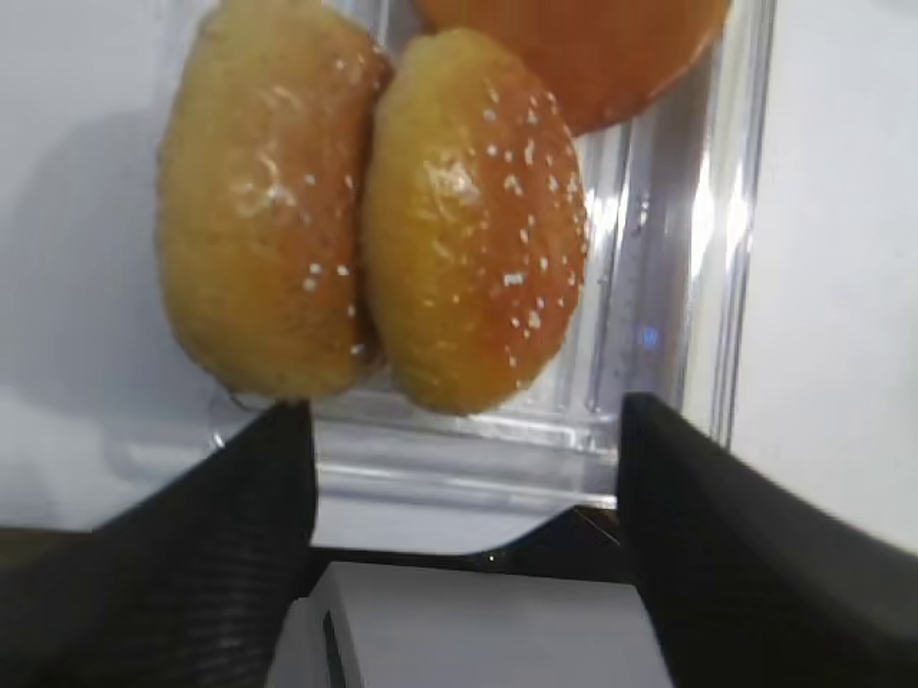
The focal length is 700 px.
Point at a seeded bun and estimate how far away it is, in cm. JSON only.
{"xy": [474, 215], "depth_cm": 14.7}
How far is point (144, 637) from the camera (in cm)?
5.9
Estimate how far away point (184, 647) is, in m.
0.068
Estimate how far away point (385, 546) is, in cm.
21.9
